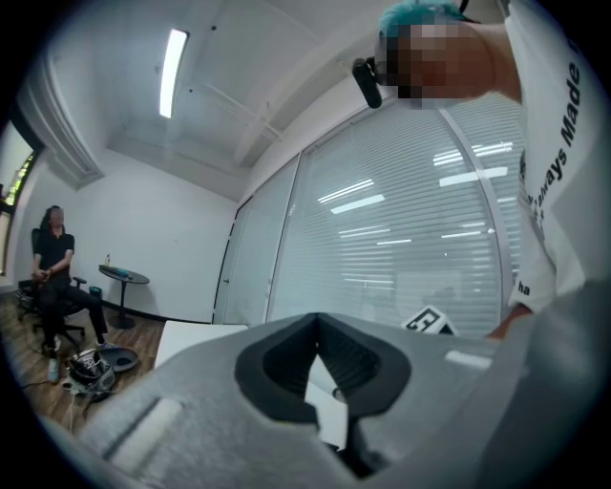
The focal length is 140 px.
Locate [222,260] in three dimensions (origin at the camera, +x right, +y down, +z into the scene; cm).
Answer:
(-152.9, 30.3, 238.4)

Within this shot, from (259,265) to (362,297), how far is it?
3.058ft

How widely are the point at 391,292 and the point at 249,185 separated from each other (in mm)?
2837

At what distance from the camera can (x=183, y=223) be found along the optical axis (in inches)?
80.47

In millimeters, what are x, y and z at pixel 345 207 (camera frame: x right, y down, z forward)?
(194, -184, 715)

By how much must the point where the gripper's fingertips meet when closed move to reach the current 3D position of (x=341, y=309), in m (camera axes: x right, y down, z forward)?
(0.131, 0.219, 0.441)

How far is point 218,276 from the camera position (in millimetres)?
2261

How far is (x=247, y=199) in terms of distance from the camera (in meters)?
2.308

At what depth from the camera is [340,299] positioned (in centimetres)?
57.3

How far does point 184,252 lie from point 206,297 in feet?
2.764

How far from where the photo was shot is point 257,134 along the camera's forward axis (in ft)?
6.995

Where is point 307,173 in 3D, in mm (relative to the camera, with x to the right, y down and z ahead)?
(4, -571, 1101)

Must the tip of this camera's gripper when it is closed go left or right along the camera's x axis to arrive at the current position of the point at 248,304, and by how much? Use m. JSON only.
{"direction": "left", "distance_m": 0.516}

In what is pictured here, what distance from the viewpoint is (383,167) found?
0.607 m

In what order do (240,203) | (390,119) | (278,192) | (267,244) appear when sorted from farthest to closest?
1. (240,203)
2. (278,192)
3. (267,244)
4. (390,119)

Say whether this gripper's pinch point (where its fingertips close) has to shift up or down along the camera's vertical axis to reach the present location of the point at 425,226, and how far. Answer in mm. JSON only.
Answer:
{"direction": "up", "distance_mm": 111}

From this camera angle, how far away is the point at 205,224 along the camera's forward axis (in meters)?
2.295

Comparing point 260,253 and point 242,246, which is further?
point 242,246

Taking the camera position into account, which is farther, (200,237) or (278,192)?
(200,237)

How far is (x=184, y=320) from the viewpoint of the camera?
1749 millimetres

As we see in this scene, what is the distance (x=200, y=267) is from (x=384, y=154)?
2.807 meters

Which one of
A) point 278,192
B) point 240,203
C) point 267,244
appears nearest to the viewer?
point 267,244

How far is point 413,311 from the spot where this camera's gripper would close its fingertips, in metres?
0.440

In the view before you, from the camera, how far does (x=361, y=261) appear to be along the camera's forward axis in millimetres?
562

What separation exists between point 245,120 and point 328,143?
6.607ft

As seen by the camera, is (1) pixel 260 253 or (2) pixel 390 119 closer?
(2) pixel 390 119

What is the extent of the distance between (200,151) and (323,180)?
3.236 meters
